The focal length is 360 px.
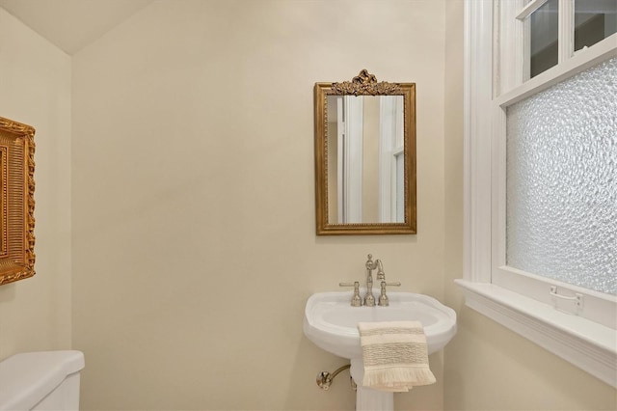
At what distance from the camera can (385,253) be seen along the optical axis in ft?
5.61

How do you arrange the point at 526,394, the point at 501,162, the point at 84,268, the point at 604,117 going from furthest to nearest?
the point at 84,268
the point at 501,162
the point at 526,394
the point at 604,117

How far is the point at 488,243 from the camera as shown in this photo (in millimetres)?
1423

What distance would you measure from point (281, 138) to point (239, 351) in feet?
3.30

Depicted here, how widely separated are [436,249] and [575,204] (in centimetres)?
73

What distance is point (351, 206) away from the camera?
1684 millimetres

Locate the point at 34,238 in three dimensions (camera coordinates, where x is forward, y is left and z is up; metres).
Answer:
(1.38, 1.04, -0.13)

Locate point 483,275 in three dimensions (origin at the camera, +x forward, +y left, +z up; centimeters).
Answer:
(143, -69, -27)

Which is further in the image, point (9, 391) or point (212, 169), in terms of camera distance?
point (212, 169)

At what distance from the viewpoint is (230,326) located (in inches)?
66.4

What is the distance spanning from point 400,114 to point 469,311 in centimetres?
91

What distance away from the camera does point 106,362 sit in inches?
65.8

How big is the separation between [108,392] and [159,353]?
29cm

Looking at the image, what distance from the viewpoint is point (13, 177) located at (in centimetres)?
127

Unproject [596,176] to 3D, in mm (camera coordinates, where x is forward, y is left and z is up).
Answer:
(973, -769, 79)

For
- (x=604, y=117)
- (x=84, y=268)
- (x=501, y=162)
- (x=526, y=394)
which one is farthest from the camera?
(x=84, y=268)

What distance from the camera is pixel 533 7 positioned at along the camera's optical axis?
126 cm

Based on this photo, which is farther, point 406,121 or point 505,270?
point 406,121

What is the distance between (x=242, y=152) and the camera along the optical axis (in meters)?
1.68

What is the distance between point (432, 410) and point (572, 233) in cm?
112

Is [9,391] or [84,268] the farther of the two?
[84,268]

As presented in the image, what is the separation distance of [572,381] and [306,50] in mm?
1557

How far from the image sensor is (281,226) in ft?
5.55
